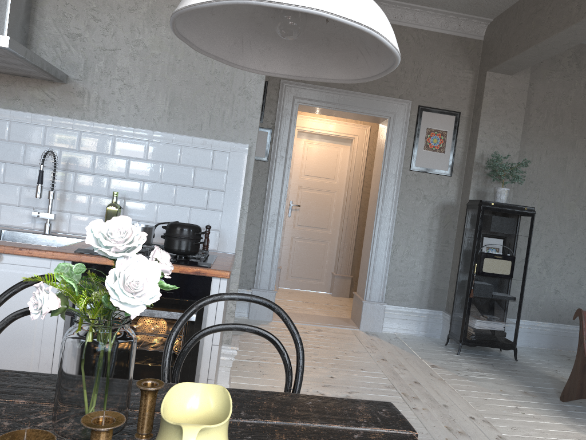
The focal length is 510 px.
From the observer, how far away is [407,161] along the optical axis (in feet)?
17.2

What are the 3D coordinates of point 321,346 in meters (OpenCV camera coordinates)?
(0.06, 1.10, 4.40)

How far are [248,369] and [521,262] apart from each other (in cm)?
279

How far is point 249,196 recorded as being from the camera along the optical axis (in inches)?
122

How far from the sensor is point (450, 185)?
5.31 meters

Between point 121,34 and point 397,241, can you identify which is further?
point 397,241

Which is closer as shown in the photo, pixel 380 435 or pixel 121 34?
pixel 380 435

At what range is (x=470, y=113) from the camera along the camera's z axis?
17.4ft

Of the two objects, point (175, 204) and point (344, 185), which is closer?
point (175, 204)

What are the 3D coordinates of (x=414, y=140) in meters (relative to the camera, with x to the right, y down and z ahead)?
(1.02, -0.82, 5.23)

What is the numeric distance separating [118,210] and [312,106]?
272cm

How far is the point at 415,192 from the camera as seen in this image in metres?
5.26

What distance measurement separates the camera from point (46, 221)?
2826 millimetres

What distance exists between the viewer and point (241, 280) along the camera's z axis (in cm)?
508

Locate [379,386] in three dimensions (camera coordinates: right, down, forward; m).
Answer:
(0.45, 1.18, 3.59)

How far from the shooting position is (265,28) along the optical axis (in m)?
0.96

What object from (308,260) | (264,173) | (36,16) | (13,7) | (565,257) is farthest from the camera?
(308,260)

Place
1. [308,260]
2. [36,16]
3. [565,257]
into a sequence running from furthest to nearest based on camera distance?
1. [308,260]
2. [565,257]
3. [36,16]

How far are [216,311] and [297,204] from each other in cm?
478

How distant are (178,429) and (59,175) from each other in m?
2.61

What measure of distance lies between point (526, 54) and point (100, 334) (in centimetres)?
453

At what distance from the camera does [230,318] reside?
3115mm

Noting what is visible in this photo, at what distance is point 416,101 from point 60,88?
3.44 m
